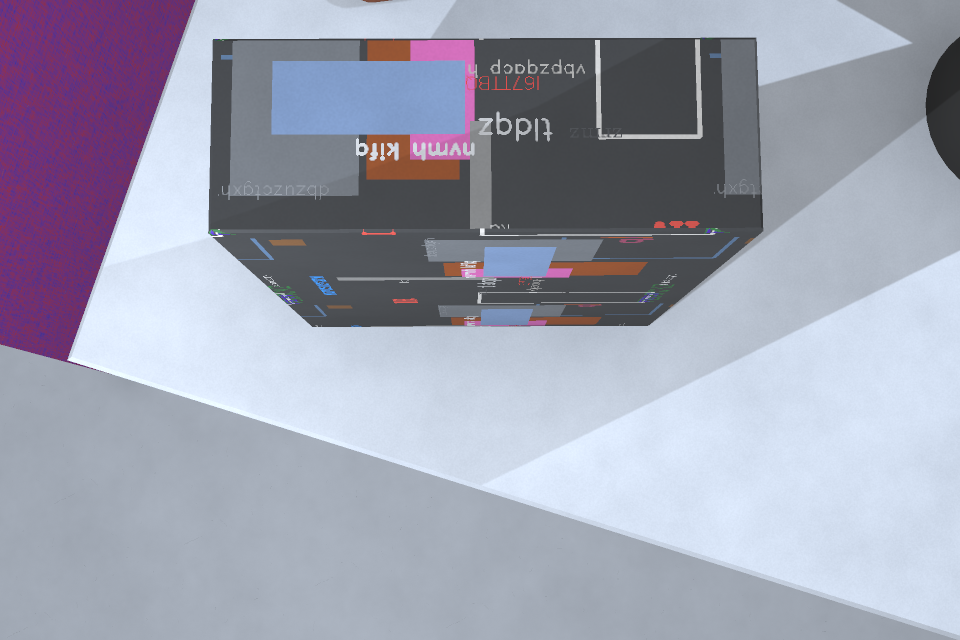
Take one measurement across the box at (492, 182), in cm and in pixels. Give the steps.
Actual span ≈ 14.8 cm
Opposite edges: (209, 182), (761, 182)
Apparent span = 761 − 209 = 552 px
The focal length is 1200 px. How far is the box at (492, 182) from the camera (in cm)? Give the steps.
Depth = focal length × actual span ÷ apparent span = 1200 × 14.8 ÷ 552 = 32.2 cm
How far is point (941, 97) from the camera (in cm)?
52.7
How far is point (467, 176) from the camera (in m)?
0.32
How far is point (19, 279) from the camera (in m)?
0.99
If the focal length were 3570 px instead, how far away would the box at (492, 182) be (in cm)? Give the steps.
Depth = focal length × actual span ÷ apparent span = 3570 × 14.8 ÷ 552 = 95.7 cm
